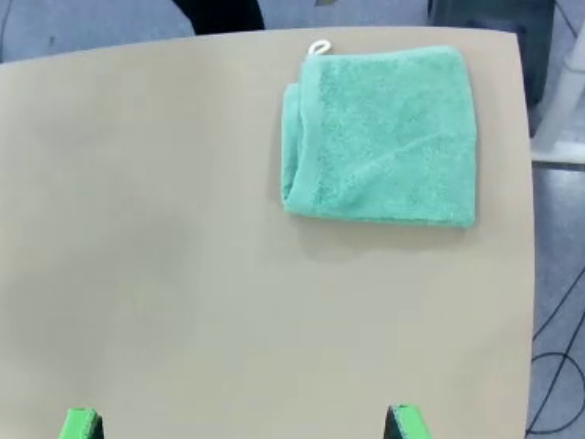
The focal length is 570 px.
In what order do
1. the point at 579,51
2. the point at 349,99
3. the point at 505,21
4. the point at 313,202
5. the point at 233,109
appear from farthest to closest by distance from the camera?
the point at 505,21 > the point at 579,51 > the point at 233,109 > the point at 349,99 > the point at 313,202

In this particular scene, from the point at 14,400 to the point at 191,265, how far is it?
9.88 inches

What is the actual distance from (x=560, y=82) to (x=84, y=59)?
2.923 ft

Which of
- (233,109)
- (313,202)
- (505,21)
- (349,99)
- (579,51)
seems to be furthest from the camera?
(505,21)

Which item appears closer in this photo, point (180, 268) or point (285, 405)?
point (285, 405)

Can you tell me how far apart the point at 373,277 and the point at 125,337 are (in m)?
0.25

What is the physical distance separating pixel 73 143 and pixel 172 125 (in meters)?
0.12

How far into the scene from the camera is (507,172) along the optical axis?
1.711 feet

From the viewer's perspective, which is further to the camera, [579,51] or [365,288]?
[579,51]

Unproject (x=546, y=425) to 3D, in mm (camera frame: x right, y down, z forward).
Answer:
(631, 478, 1233)

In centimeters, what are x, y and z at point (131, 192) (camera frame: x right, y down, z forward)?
(-17.0, -3.0, 59.0)

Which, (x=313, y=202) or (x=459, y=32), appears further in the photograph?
(x=459, y=32)

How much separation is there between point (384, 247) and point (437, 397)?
14.3cm

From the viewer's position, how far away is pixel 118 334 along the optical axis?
0.55 metres

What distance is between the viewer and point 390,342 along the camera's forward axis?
495 millimetres

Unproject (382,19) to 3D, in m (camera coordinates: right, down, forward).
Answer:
(0.277, -0.597, 1.627)

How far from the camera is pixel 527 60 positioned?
1305 millimetres

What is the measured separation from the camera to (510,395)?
46.1cm

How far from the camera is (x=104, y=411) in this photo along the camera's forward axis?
0.53m

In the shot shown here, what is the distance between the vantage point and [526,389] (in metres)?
0.46

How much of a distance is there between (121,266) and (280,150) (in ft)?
0.66

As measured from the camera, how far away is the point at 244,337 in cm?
52.2

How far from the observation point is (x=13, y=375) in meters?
0.56
